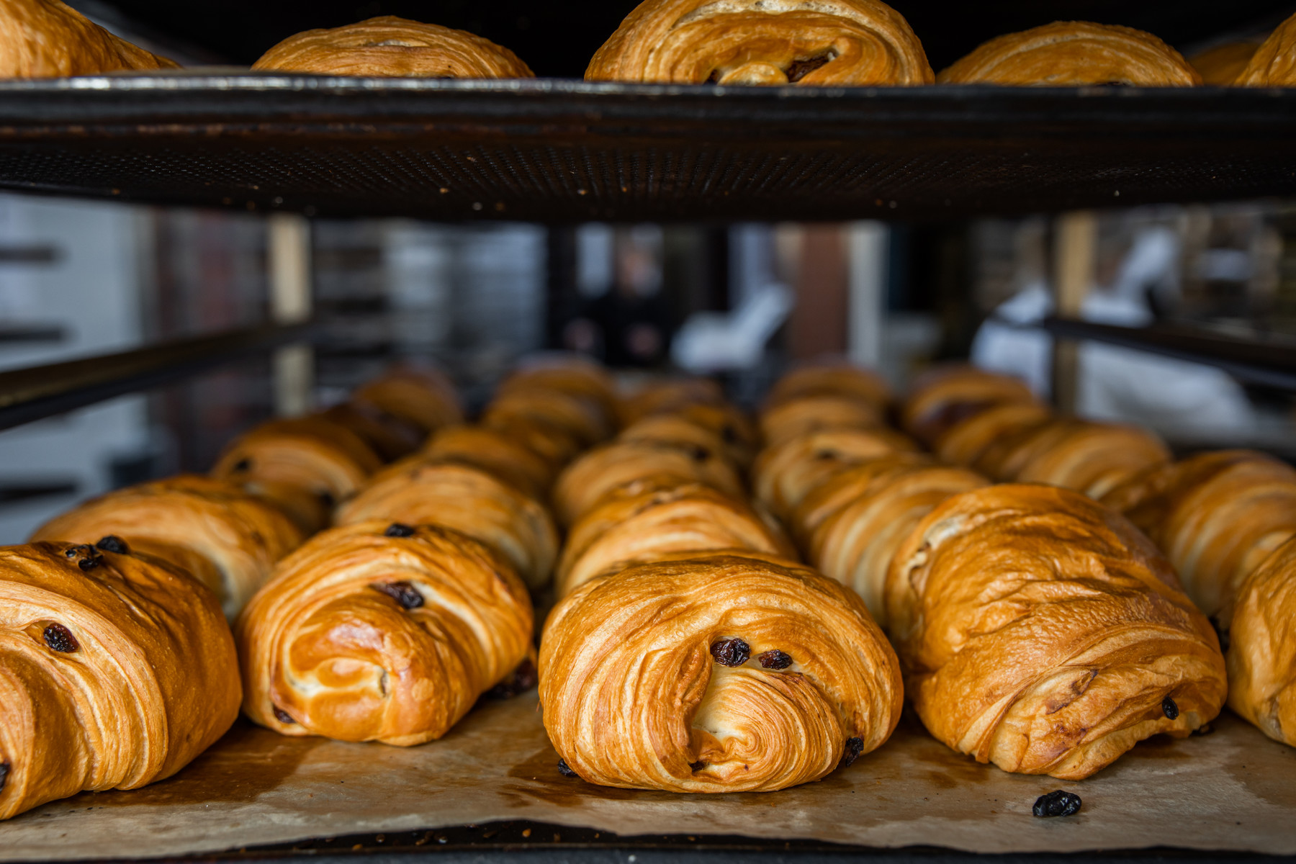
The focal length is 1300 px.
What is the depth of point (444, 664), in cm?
33.7
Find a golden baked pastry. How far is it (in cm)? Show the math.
Location: (716, 677)
Edge pixels: (542, 679), (897, 677)
Size in pixels = sqrt((897 - 542)**2 + (679 - 677)**2) = 355 px
Real size ~ 8.5 cm
Distance from the camera = focal length * real size / size in pixels = 1300 * 8.5 / 355 = 31.1 cm
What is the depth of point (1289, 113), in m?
0.28
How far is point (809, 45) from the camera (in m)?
0.31
